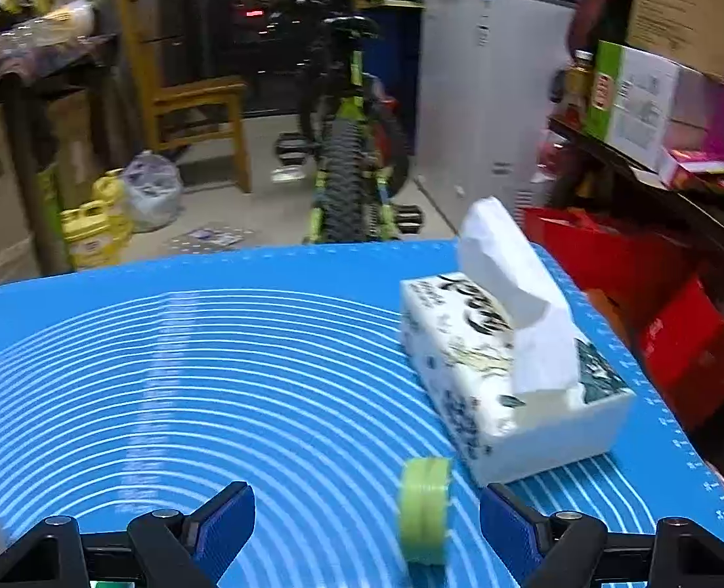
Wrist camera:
**Depth estimate for the blue mat at (149, 378), please. Roughly is fine.**
0.31 meters.

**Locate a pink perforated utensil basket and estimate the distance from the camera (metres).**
Can't see any pink perforated utensil basket.

